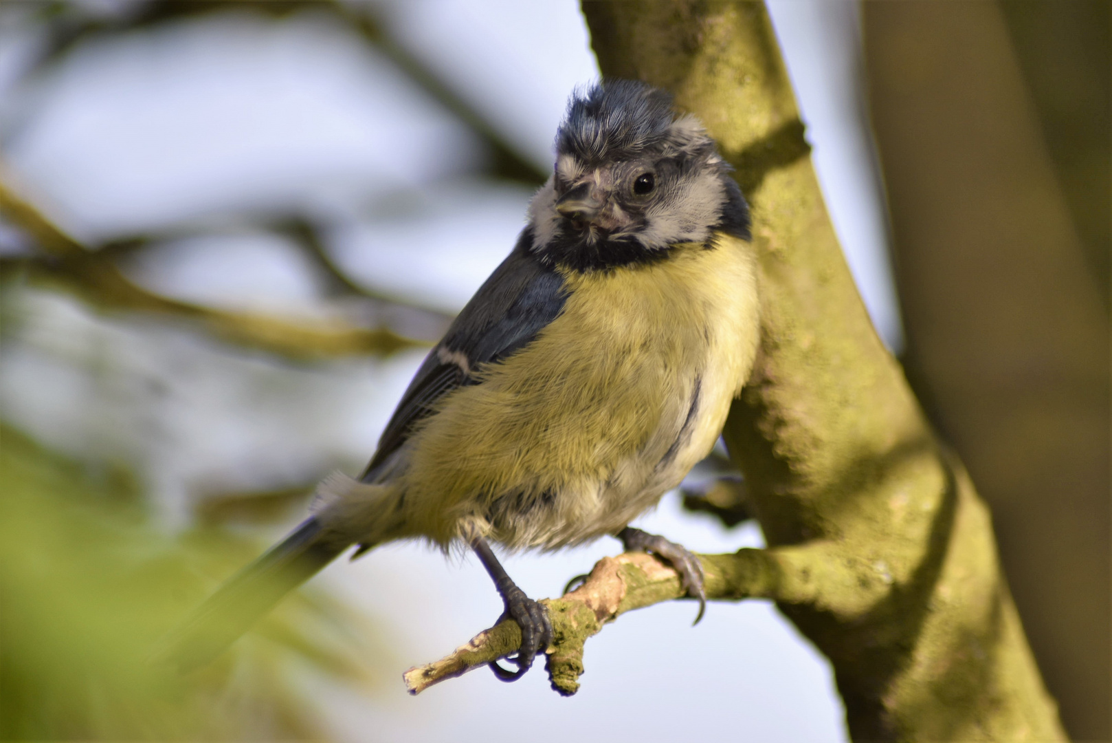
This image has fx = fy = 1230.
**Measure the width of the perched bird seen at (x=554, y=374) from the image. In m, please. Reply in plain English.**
Something like 0.056 m.

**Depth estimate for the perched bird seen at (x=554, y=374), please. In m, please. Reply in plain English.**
It's 0.175 m away.

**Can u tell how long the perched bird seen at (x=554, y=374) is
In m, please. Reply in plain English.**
About 0.108 m, I think.

